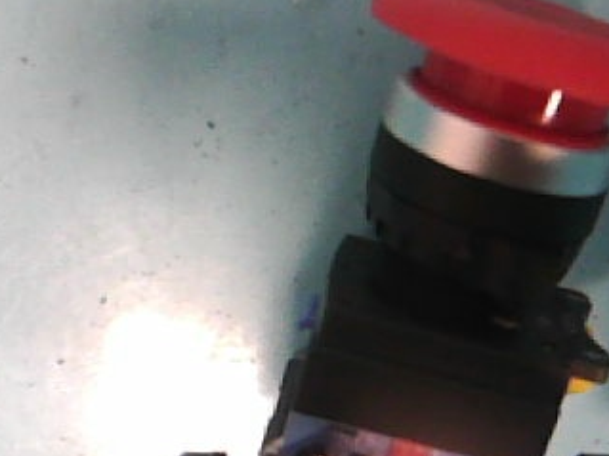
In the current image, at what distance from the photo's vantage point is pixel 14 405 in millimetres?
161

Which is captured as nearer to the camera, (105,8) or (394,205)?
(394,205)

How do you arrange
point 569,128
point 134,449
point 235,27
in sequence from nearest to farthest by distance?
point 569,128
point 235,27
point 134,449

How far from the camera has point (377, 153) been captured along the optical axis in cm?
11.8

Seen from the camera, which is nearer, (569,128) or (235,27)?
(569,128)

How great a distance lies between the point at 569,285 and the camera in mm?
143

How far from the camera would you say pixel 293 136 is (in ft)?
0.470

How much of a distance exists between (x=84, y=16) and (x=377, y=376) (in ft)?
0.226

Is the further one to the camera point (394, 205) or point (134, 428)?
point (134, 428)

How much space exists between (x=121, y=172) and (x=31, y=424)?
4.7 centimetres

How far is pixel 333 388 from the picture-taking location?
0.118 meters

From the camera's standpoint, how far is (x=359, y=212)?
14.5cm

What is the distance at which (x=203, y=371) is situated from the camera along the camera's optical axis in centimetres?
15.5

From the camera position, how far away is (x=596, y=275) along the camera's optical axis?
14.2 centimetres

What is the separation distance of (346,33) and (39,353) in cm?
7.2

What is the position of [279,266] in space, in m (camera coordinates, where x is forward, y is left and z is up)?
(0.149, 0.004, -0.006)

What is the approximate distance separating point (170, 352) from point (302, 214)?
0.032m

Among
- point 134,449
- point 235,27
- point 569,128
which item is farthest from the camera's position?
point 134,449

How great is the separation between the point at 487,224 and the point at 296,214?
42 millimetres

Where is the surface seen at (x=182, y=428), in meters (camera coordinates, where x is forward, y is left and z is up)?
(0.158, 0.020, -0.034)

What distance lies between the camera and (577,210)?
0.361ft

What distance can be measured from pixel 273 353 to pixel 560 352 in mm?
53

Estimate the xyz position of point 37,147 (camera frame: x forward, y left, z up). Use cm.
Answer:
(14.9, 4.0, 1.2)
